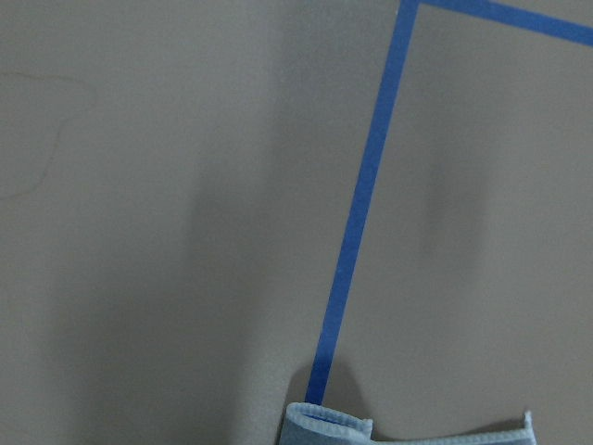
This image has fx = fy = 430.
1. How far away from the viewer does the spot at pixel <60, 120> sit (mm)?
231 mm
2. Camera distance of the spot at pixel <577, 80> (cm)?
23.8 cm
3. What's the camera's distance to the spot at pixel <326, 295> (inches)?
9.5 in
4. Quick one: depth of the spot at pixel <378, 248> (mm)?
240 mm
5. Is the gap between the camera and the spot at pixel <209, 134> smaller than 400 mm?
yes
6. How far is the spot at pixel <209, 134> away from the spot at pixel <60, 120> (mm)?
80 mm
